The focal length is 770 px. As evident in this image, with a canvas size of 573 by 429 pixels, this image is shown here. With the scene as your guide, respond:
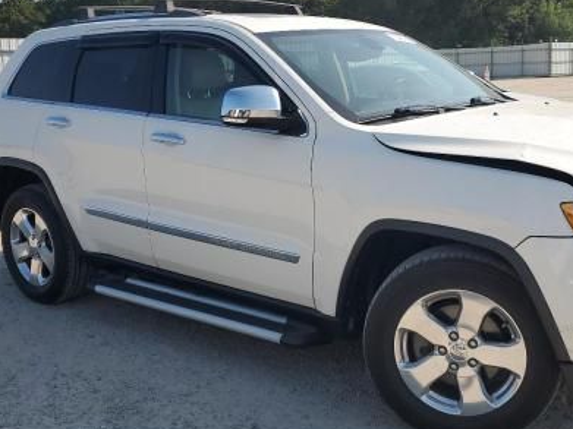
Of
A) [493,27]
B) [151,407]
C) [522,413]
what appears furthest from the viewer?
[493,27]

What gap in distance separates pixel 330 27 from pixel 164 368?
215cm

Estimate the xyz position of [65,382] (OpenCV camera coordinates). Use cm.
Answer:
(-116, 88, 416)

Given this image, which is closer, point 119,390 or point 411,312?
point 411,312

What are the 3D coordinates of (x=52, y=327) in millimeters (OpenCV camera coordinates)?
(-1469, 708, 4977)

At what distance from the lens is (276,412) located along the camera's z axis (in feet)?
12.2

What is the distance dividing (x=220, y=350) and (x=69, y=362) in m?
0.83

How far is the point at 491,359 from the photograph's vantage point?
123 inches

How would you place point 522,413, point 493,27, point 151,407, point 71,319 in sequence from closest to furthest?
point 522,413 < point 151,407 < point 71,319 < point 493,27

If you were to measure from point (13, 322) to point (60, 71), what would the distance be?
166cm

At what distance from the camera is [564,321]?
9.43ft

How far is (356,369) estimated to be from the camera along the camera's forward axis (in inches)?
163

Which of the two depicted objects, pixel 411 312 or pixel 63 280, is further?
pixel 63 280

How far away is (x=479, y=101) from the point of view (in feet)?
13.7

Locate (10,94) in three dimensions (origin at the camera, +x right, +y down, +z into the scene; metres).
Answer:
(-1.91, -0.84, 5.48)

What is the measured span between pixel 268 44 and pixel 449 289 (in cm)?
164

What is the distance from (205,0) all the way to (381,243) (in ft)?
7.79

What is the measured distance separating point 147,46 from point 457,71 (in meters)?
1.88

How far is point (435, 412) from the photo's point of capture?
128 inches

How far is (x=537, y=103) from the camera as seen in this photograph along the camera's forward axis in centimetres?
433

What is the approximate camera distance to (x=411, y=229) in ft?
10.6

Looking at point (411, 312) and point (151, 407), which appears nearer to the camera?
point (411, 312)

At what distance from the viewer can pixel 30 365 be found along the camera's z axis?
4412 millimetres
